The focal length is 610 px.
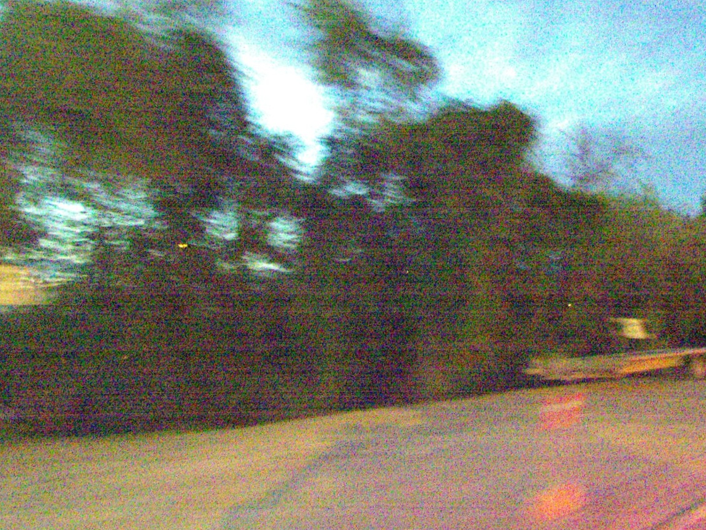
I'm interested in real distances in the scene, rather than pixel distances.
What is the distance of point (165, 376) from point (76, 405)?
6126 mm

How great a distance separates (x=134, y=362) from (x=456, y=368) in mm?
6490

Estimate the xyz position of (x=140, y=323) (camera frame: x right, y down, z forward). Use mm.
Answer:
(-3691, 973, 10586)

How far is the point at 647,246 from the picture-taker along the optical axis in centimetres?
1491

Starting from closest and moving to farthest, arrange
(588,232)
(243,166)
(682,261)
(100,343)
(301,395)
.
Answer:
(243,166) → (301,395) → (100,343) → (588,232) → (682,261)

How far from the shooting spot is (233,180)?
43.1ft

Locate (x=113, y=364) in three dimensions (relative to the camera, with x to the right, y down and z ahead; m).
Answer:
(-5.55, 2.23, 14.09)

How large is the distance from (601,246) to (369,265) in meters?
5.31

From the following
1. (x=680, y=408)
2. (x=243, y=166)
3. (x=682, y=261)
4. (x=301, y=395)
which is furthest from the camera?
(x=682, y=261)

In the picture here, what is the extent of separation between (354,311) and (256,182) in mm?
3866

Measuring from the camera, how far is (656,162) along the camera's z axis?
17.3m

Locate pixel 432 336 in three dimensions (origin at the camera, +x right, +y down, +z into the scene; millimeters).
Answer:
(1680, 1460, 13021)

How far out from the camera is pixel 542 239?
44.4ft

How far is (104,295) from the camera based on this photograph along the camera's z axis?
11783 millimetres

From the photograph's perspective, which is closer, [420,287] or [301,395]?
[301,395]

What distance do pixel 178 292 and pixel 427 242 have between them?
17.6 feet

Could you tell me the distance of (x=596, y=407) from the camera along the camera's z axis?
31.0 feet

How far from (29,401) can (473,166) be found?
888 cm

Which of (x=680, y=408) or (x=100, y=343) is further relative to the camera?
(x=100, y=343)

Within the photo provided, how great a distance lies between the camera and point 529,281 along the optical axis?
44.7 feet

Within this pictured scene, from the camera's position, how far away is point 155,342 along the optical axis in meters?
10.8

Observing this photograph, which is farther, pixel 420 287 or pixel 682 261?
pixel 682 261

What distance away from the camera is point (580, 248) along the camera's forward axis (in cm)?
1395
